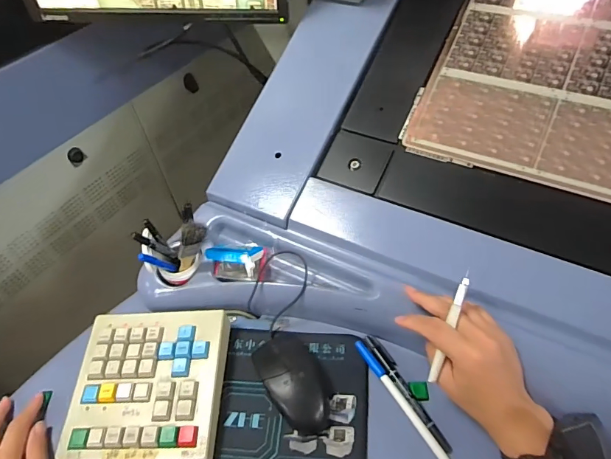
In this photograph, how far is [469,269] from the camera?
1.542 ft

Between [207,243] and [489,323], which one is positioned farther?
[207,243]

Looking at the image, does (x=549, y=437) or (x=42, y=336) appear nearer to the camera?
(x=549, y=437)

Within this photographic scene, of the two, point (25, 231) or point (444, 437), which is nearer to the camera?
point (444, 437)

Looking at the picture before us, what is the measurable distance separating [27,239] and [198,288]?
0.54 m

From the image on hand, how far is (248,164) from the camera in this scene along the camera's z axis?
564mm

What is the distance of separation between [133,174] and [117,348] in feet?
2.05

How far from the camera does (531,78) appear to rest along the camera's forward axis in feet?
1.65

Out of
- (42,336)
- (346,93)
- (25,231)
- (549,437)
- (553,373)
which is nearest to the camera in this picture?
(549,437)

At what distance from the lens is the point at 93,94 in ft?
2.59

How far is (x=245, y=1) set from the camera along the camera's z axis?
0.61m

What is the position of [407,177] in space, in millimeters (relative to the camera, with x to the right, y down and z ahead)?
(123, -62, 506)

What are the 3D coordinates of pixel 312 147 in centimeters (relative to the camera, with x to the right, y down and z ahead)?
(0.9, -10.6, 54.5)

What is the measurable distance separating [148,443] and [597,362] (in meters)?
0.44

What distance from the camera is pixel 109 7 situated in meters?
0.61

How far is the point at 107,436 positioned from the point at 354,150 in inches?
16.64

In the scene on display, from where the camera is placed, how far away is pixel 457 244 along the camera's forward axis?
0.48 metres

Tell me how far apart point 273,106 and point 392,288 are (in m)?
0.30

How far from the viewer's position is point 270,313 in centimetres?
52.9

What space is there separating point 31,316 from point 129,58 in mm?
600

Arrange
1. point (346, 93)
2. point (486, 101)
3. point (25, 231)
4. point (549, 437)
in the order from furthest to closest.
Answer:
point (25, 231) → point (346, 93) → point (486, 101) → point (549, 437)

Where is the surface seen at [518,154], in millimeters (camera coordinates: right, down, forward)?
(241, -84, 473)

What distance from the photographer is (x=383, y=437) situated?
1.374ft
